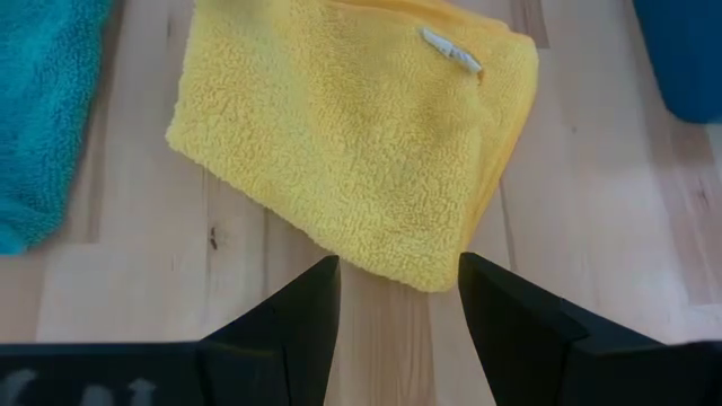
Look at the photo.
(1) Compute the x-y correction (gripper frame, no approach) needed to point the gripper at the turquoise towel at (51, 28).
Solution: left by 16.4 cm, up by 7.7 cm
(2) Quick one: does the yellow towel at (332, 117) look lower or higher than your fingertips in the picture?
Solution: higher
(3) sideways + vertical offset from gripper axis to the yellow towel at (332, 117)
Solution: left by 2.6 cm, up by 3.5 cm
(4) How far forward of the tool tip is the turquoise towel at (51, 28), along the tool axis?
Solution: 10.0 cm
